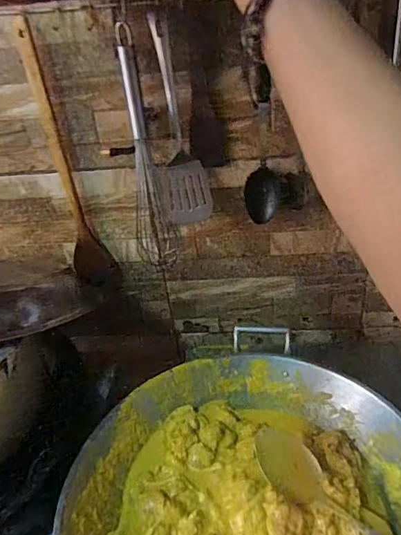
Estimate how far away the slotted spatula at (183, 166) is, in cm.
66.9
